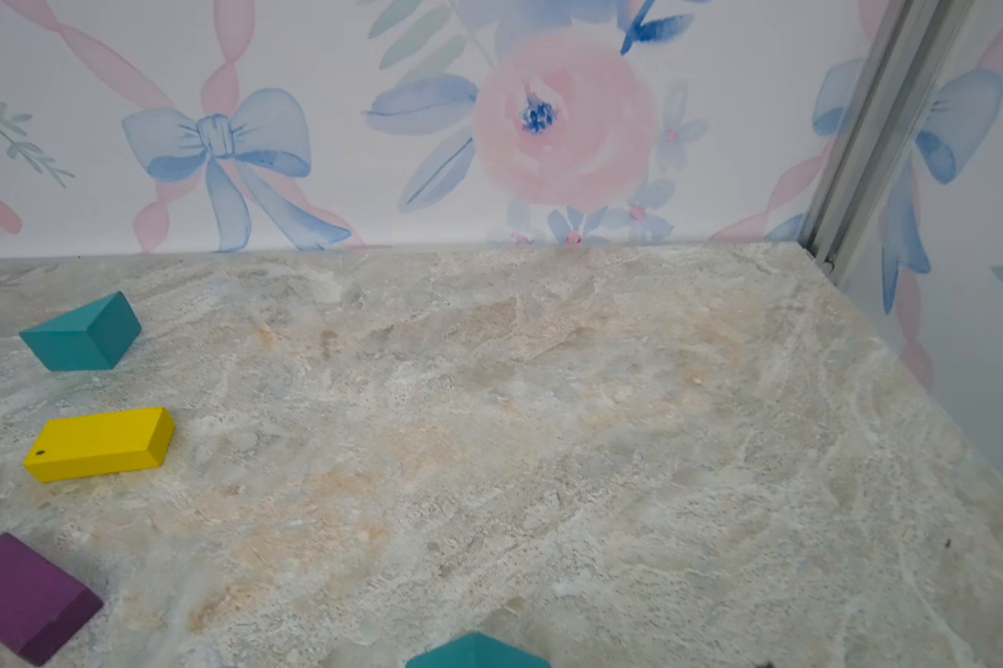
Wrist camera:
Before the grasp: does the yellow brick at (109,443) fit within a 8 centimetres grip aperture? Yes.
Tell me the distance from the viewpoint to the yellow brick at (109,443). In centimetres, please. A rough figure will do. 26 centimetres.
